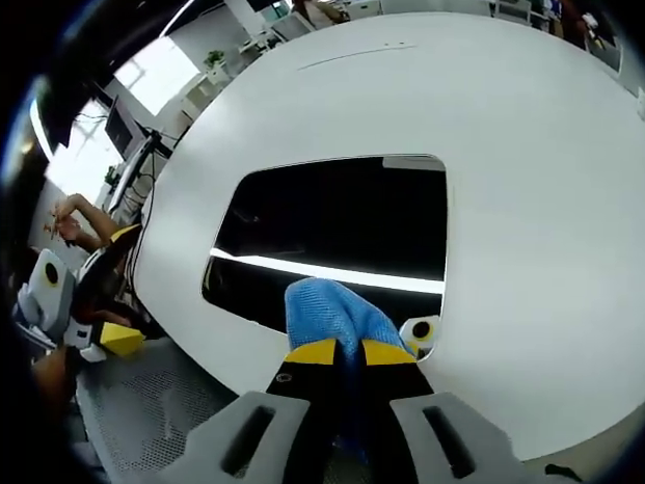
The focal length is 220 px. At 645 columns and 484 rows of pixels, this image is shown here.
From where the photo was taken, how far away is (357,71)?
0.278 m

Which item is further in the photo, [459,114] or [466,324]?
[459,114]

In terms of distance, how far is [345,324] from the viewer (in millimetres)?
102

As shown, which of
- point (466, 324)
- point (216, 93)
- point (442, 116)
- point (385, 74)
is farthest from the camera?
point (216, 93)

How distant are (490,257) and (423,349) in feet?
0.248

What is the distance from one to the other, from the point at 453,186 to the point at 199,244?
277mm

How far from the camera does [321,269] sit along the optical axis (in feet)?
0.515

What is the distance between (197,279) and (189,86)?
179.89 inches

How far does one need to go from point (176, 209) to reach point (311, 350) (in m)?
0.366

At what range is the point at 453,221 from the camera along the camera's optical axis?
13.3cm

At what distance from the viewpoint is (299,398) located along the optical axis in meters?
0.062

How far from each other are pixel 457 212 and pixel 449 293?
59 mm

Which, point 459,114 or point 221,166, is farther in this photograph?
point 221,166

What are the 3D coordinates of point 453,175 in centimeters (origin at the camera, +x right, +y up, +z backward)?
(10.3, 5.4, -14.5)

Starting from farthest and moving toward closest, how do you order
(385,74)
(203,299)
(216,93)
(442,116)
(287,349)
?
(216,93) → (385,74) → (203,299) → (442,116) → (287,349)

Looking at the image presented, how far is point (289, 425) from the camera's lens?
46mm

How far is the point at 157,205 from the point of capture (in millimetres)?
417

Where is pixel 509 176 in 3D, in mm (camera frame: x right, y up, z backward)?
(152, 55, -124)

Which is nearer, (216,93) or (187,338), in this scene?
(187,338)

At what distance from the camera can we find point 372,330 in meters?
0.105

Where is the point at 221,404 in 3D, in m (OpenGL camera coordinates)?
(-0.098, -0.152, -0.147)

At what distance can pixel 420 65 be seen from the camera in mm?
231

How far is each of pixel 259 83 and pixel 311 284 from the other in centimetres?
57.0
